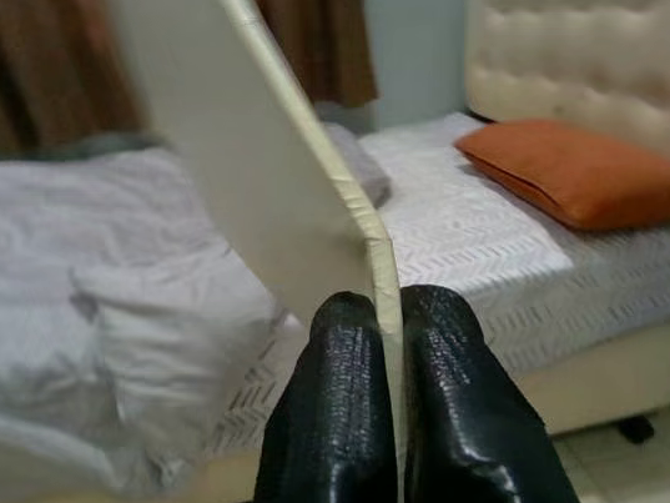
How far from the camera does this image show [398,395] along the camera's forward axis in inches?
2.99

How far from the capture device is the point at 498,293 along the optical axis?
766 millimetres

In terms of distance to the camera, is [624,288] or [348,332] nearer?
[348,332]

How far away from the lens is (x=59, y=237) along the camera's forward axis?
3.351ft

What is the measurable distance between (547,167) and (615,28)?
0.322 metres

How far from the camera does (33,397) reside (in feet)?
2.243

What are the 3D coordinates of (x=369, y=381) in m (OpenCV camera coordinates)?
(0.005, 0.017, 0.067)

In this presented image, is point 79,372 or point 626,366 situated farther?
point 626,366

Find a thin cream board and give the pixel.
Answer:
[245, 167]

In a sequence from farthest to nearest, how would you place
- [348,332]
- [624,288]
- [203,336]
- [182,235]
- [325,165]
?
1. [182,235]
2. [624,288]
3. [203,336]
4. [325,165]
5. [348,332]

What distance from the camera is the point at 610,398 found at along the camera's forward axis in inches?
35.72

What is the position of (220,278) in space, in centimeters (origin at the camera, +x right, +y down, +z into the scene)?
(-16.3, 3.9, 72.5)

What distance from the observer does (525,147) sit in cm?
93.5

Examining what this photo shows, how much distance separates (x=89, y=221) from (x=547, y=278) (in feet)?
3.001

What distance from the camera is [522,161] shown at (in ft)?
2.997

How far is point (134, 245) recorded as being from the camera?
3.139 feet

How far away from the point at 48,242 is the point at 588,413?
1081 mm

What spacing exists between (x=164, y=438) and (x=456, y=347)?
0.666 metres
